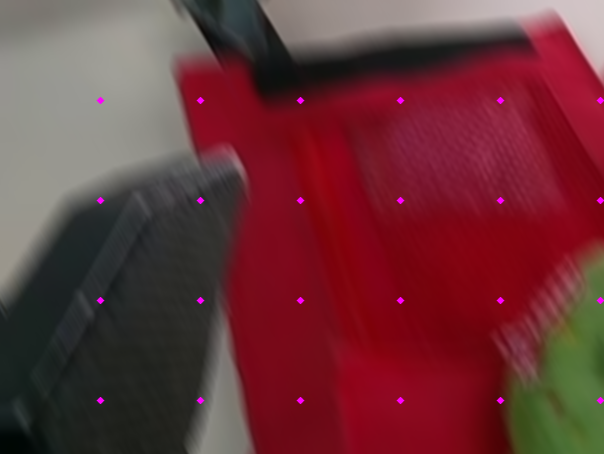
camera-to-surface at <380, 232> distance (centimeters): 29
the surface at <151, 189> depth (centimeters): 8
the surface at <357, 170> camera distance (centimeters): 31
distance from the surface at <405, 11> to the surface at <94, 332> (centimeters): 34
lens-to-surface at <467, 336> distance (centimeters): 26
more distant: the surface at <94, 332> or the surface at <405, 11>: surface at <405, 11>
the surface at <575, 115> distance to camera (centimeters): 32
